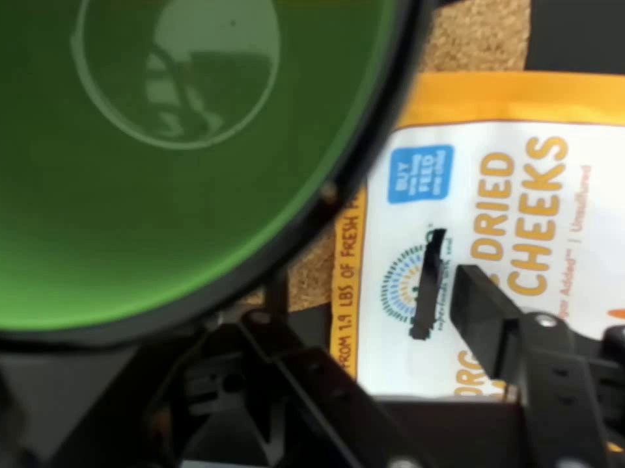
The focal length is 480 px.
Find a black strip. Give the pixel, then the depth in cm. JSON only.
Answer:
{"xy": [428, 292], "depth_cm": 17.4}

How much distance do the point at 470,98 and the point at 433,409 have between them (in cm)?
10.7

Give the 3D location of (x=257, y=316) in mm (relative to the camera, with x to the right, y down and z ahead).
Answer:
(-14, 21, 122)

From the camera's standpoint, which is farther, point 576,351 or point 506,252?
point 506,252

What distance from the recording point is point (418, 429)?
8.8 cm

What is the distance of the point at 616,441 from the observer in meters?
0.118

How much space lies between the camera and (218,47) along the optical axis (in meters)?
0.150

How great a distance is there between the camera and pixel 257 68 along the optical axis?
0.495 feet

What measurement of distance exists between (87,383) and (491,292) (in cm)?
16.1

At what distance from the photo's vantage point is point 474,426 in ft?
0.294

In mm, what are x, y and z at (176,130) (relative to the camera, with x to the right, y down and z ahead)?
(-45, -34, 155)

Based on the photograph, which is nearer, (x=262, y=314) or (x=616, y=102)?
(x=262, y=314)

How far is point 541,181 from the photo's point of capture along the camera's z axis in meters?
0.167

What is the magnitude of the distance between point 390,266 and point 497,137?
56 millimetres

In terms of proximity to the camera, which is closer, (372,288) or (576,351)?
(576,351)

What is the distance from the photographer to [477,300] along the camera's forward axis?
0.148 metres

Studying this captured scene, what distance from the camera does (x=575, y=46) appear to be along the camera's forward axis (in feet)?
0.546

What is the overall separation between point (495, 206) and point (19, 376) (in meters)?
0.197
